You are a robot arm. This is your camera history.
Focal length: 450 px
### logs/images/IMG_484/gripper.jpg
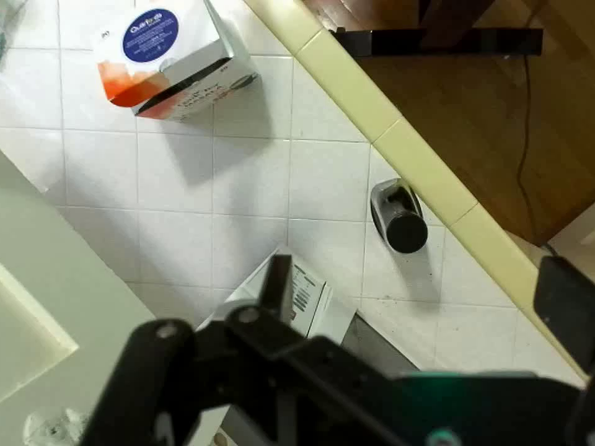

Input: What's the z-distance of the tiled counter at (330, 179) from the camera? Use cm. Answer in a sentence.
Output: The depth is 62.0 centimeters.
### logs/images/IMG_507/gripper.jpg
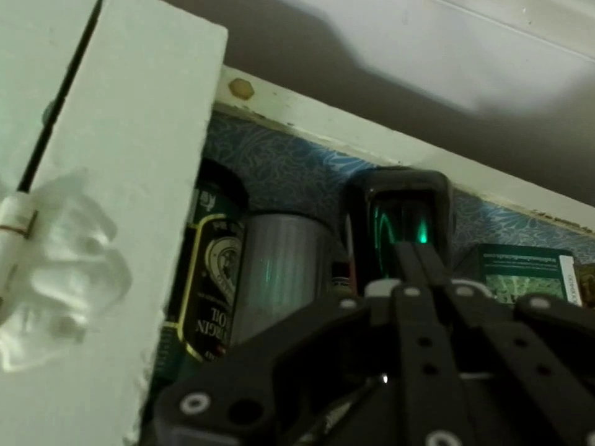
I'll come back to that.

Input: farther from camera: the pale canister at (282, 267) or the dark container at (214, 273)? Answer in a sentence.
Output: The pale canister is farther.
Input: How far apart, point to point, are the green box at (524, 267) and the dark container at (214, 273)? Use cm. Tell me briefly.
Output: Close to 20.8 centimeters.
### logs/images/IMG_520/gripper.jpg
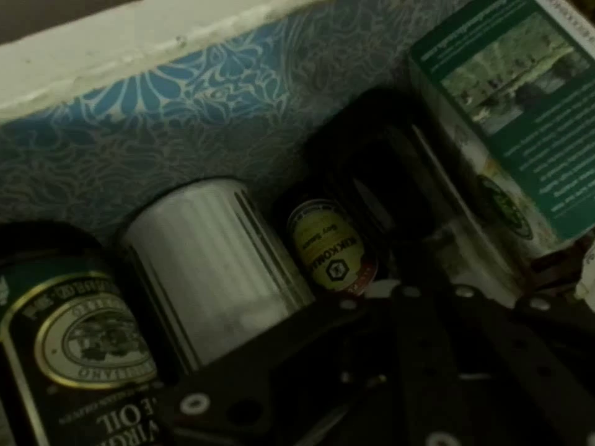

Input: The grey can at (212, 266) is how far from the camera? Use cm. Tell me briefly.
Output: About 19.6 centimeters.
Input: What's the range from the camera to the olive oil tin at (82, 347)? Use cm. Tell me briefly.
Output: 15.4 centimeters.
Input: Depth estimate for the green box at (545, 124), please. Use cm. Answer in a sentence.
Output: The green box at (545, 124) sits about 18.3 centimeters away.
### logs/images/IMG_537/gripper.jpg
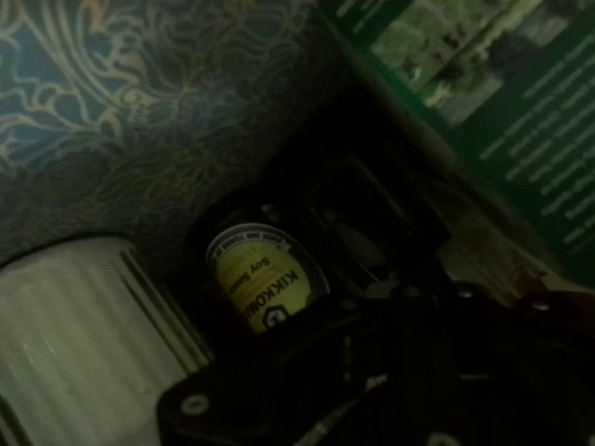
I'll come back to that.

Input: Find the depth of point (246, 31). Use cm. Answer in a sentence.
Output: It's 12.7 centimeters away.
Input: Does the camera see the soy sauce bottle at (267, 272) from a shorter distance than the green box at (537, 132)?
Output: no
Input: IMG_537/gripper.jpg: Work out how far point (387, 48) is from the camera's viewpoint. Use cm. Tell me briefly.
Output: About 12.5 centimeters from the camera.
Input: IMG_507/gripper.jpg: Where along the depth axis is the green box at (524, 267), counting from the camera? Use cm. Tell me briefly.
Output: Close to 29.9 centimeters.
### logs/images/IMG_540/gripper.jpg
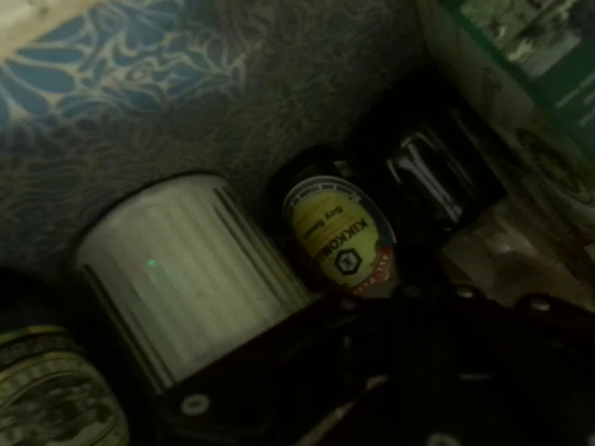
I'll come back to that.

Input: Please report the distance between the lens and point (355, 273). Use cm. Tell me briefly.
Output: Maybe 20.8 centimeters.
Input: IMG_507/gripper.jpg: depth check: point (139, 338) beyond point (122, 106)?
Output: no
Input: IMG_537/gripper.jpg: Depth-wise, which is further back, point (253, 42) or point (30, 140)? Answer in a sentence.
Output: That's point (253, 42).
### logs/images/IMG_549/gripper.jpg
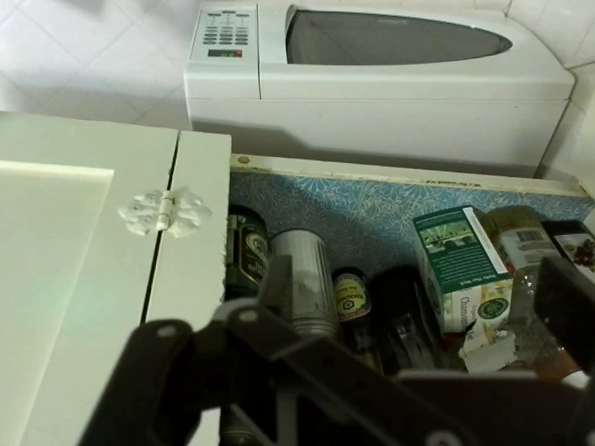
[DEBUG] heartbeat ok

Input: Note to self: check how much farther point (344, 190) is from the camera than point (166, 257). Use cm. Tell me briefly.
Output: Just about 15.5 centimeters.
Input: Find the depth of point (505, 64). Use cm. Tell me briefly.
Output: Estimated at 52.8 centimeters.
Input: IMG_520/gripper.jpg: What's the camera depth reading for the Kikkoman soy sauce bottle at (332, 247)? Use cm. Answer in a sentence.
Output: That's 25.7 centimeters.
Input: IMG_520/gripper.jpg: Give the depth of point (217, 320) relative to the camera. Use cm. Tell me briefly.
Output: Somewhere near 19.2 centimeters.
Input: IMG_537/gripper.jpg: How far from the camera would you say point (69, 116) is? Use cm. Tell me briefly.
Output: Around 11.2 centimeters.
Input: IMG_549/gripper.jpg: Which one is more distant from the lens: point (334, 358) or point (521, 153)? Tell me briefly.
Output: Looks like point (521, 153).
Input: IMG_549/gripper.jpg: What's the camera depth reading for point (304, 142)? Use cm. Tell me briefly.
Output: Around 54.2 centimeters.
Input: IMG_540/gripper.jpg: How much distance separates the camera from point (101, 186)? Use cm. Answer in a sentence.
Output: That's 15.0 centimeters.
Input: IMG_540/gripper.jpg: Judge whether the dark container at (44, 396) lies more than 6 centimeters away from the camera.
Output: yes
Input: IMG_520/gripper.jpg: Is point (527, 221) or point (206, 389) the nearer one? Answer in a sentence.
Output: The closer one is point (206, 389).
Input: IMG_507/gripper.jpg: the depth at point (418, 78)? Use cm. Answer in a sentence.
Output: I'd say 31.0 centimeters.
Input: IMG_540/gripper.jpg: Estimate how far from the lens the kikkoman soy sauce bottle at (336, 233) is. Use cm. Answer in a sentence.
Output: I'd estimate 21.2 centimeters.
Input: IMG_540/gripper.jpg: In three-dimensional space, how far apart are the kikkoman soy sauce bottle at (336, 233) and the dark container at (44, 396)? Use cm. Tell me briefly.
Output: Straight line: 12.8 centimeters.
